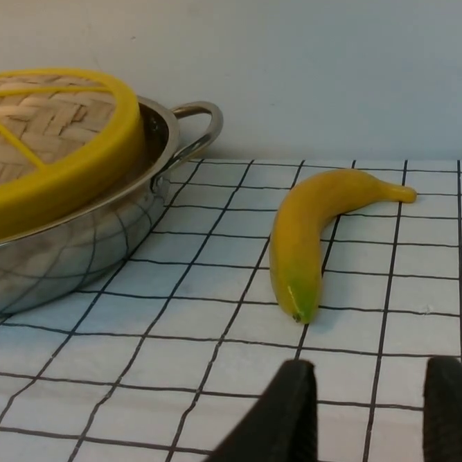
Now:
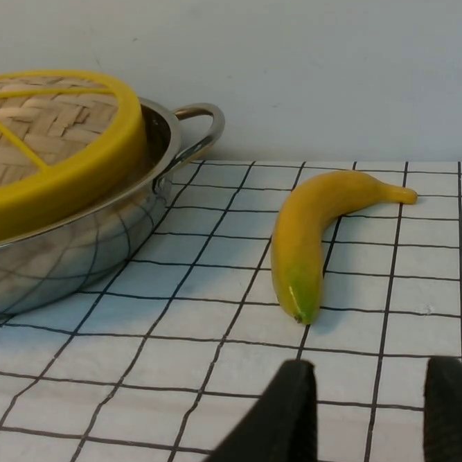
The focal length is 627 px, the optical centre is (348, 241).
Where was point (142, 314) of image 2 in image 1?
[140, 313]
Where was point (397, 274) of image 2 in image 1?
[396, 273]
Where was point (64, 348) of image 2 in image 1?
[62, 347]
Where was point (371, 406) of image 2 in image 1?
[370, 405]
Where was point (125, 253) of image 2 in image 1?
[123, 252]
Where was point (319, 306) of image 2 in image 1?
[318, 305]
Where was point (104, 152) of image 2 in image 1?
[102, 151]
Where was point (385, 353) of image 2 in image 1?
[384, 353]
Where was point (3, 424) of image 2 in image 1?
[0, 425]
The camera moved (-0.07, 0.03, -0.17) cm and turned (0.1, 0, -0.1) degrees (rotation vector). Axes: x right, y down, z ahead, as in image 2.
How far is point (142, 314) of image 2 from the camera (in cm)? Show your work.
Same point in image 1: (140, 313)
Lens distortion: small
Corrected for the turn = (140, 313) rotated by (-0.1, 0, 0.1) degrees = (140, 314)
Disparity in x = 140 - 142 = -2 px, too small to triangulate
Depth ≈ 41.6 cm
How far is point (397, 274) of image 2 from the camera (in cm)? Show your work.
Same point in image 1: (396, 273)
Lens distortion: small
Corrected for the turn = (396, 273) rotated by (-0.1, 0, 0.1) degrees = (396, 274)
Disparity in x = 396 - 397 = -1 px, too small to triangulate
Depth ≈ 44.2 cm
